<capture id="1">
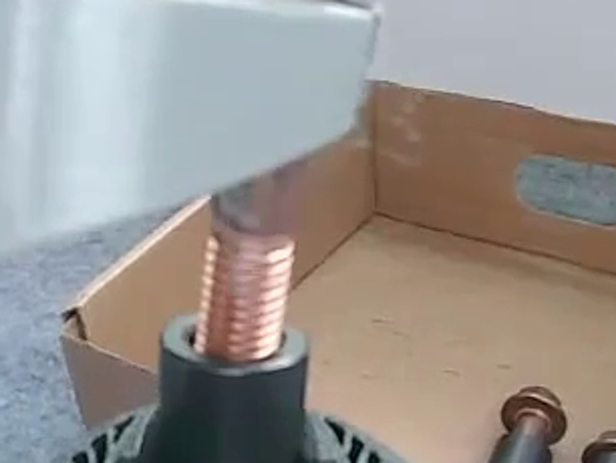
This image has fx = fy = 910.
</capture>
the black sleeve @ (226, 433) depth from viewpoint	11 cm.
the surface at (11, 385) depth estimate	32 cm.
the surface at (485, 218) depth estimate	37 cm.
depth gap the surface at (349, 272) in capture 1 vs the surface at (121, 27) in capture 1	30 cm.
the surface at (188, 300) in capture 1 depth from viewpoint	28 cm.
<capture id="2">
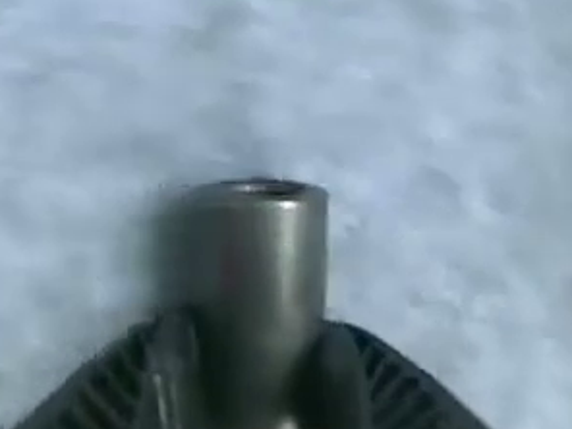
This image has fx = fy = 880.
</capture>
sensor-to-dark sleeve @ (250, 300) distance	11 cm.
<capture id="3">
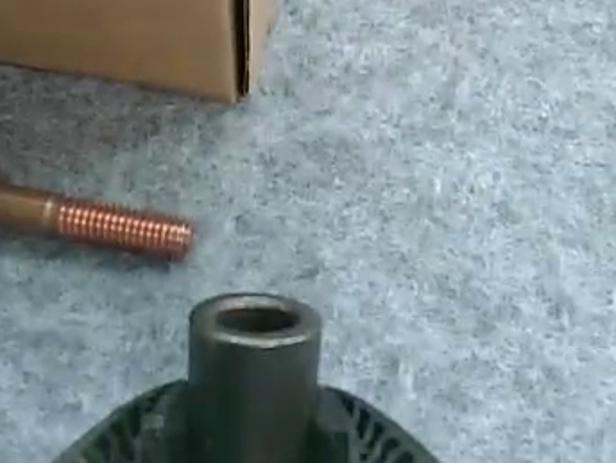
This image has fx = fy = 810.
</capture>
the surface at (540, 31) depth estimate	20 cm.
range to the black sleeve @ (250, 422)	11 cm.
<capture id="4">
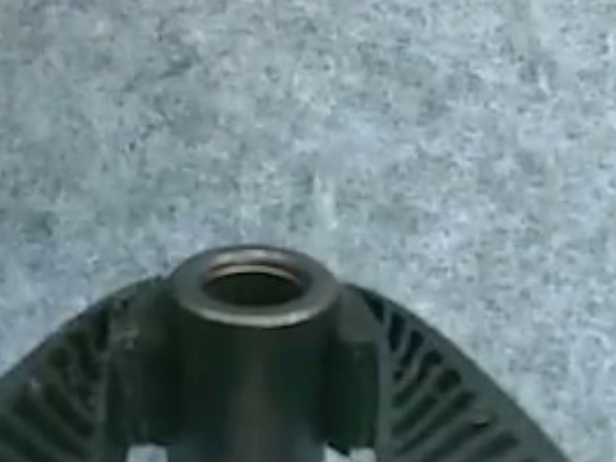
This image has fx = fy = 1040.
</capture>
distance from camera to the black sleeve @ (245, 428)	12 cm.
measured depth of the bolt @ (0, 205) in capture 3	16 cm.
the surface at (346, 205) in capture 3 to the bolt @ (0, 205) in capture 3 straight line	7 cm.
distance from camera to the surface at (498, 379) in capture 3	16 cm.
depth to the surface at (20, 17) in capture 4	16 cm.
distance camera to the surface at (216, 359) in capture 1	11 cm.
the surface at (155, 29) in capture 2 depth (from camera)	12 cm.
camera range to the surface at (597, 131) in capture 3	19 cm.
